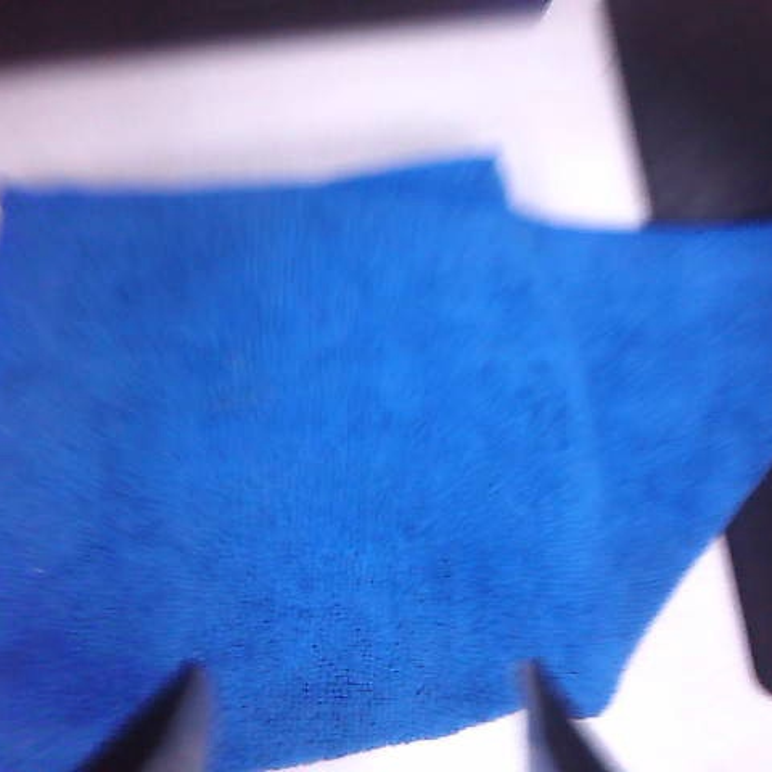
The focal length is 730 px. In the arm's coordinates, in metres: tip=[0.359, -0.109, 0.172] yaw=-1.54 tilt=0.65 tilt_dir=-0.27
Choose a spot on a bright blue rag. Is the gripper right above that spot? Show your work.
Bright blue rag: pixel (369, 443)
Going straight down, the gripper lands at: (317, 539)
Error right in the picture ≈ 0.014 m
Error up in the picture ≈ 0.028 m
Picture right, in the arm's axes = (cos(yaw), sin(yaw)) = (cos(-1.54), sin(-1.54)) = (0.031, -1.000)
Picture up, in the arm's axes = (-sin(yaw), cos(yaw)) = (1.000, 0.031)
Move = error right × picture right + error up × picture up = 0.014 × (0.031, -1.000) + 0.028 × (1.000, 0.031) = (0.028, -0.013) m
Target = tip + move = (0.359, -0.109) + (0.028, -0.013) = (0.387, -0.122) m
Distance to move = √(0.028² + (-0.013)²) = 0.031 m
Lined up (within 0.02 m)? 0.031 ≥ 0.02, so no
